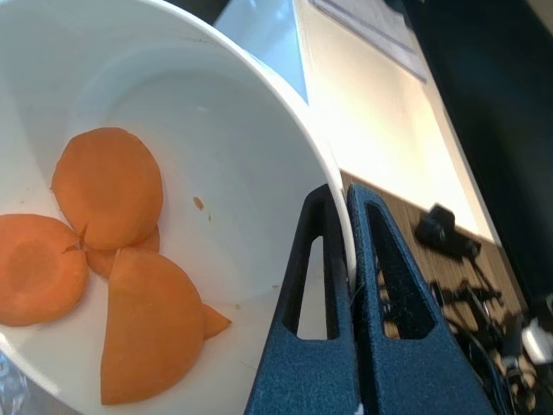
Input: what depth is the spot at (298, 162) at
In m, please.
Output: 0.138 meters
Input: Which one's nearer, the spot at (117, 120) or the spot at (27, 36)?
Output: the spot at (27, 36)
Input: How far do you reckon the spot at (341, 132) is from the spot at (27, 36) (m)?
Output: 0.531 meters
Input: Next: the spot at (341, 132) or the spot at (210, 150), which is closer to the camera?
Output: the spot at (210, 150)
